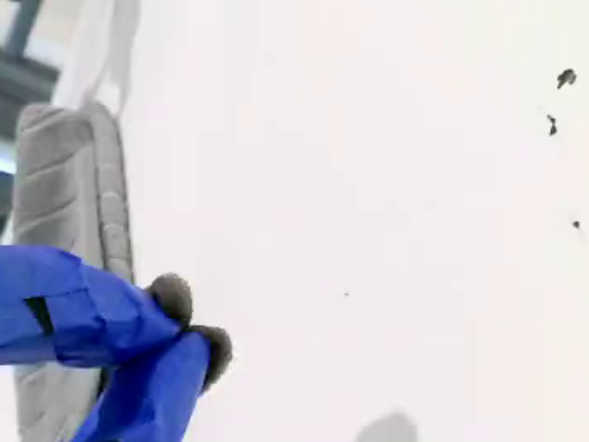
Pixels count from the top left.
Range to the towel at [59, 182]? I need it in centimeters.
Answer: 36.8 centimeters
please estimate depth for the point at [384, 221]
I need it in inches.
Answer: 6.7 inches
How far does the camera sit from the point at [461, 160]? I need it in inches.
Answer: 6.1 inches
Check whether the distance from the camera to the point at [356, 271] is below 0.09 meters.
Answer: no
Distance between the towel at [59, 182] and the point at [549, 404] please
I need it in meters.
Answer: 0.297 meters
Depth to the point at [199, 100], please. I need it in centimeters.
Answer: 30.8 centimeters
